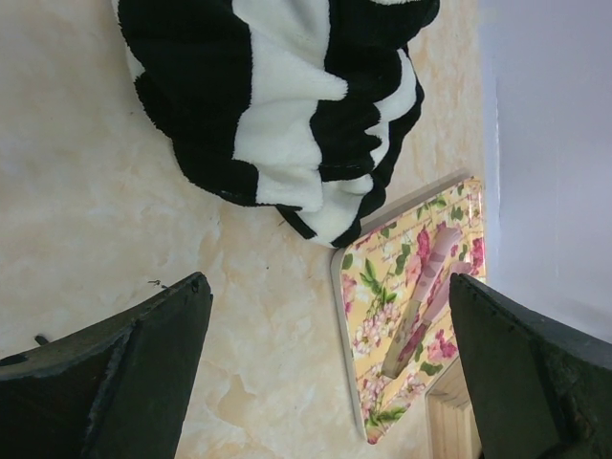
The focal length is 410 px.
Let me know the depth of the spot at (x=377, y=376). Answer in a sentence. From the lens, the spot at (x=377, y=376) is about 16.5 inches away.
Let me know the depth of the spot at (x=274, y=148). Answer in a sentence. From the lens, the spot at (x=274, y=148) is about 9.6 inches away.
Let me know the depth of the spot at (x=367, y=293). Answer in a sentence. From the lens, the spot at (x=367, y=293) is about 15.6 inches away.
Let me know the depth of the spot at (x=78, y=420). Answer in a sentence. From the lens, the spot at (x=78, y=420) is about 2.9 inches away.
